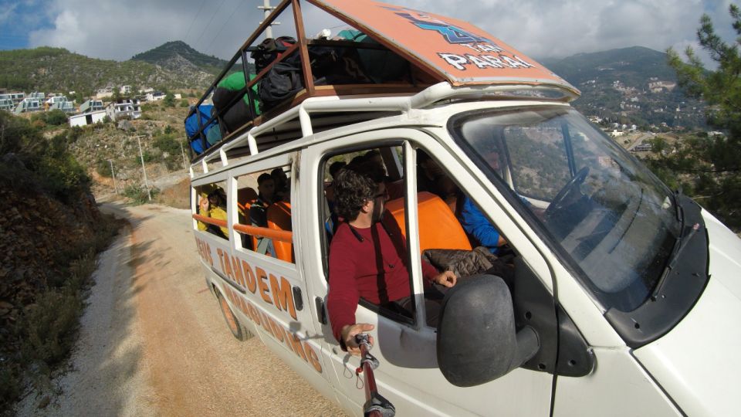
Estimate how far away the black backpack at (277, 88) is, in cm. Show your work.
Opposite edges: (258, 96), (302, 70)
True size ≈ 32.0 cm
Size in pixels = √((302 - 258)² + (96 - 70)²) = 51 px
Focal length ≈ 390 px
Distance = focal length · true size / size in pixels = 390 · 32.0 / 51 = 244.7 cm
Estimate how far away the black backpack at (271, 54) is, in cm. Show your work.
Opposite edges: (255, 71), (294, 39)
True size ≈ 38.3 cm
Size in pixels = √((294 - 255)² + (71 - 39)²) = 50 px
Distance = focal length · true size / size in pixels = 390 · 38.3 / 50 = 298.7 cm
